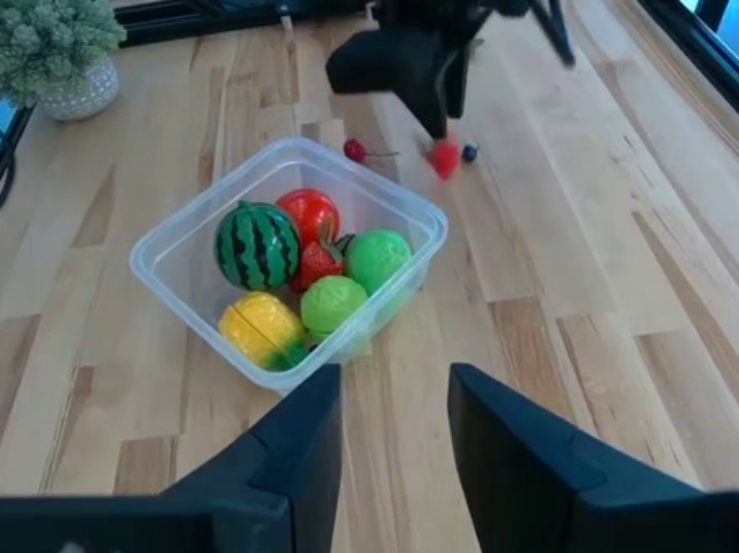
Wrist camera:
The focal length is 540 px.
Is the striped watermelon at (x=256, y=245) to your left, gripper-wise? yes
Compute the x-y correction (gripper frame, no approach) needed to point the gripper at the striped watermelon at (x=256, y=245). left: 79 millimeters and down: 44 millimeters
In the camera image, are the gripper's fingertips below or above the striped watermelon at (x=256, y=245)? below
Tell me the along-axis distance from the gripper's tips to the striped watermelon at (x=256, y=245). approx. 264 millimeters
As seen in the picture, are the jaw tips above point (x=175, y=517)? yes
